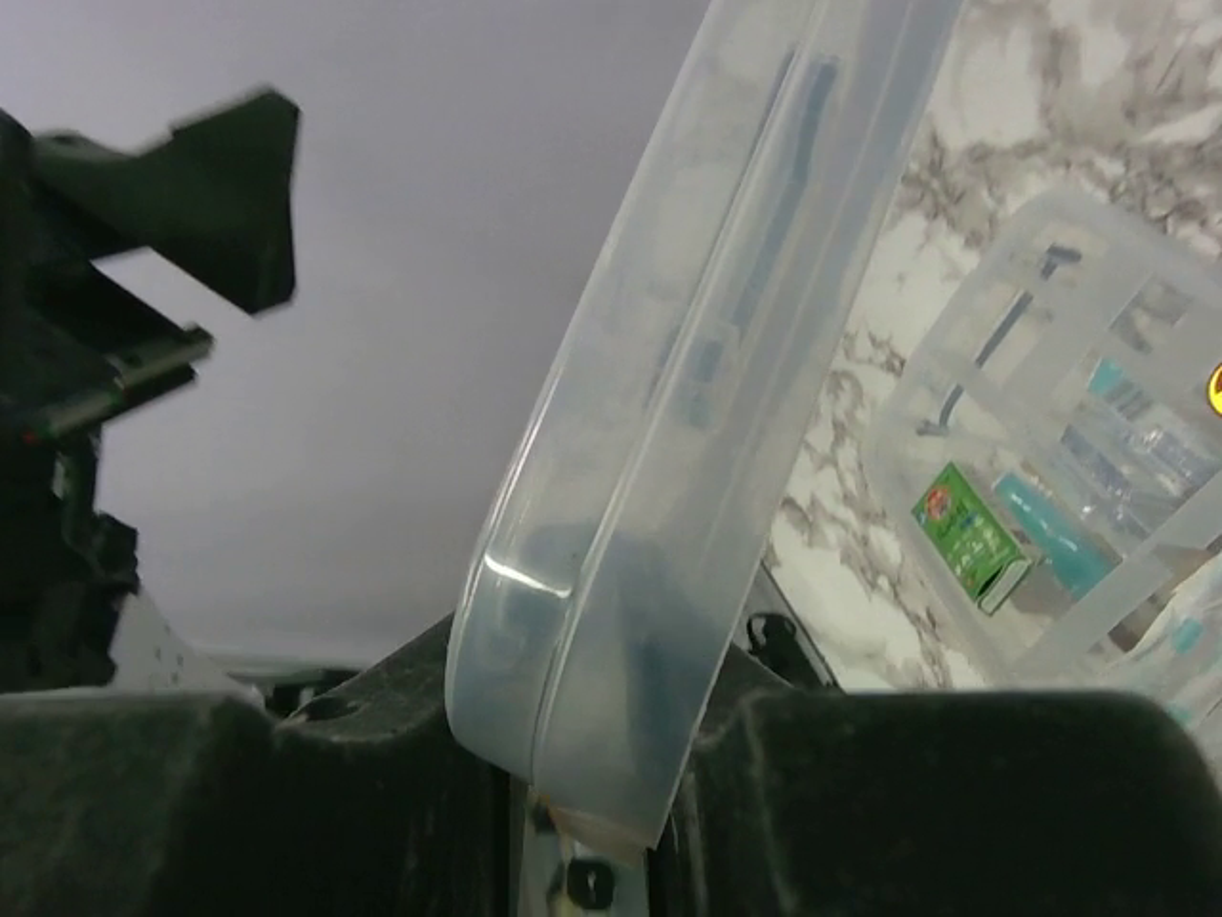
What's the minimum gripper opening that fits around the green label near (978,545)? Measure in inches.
1.2 inches
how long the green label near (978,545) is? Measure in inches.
2.4 inches
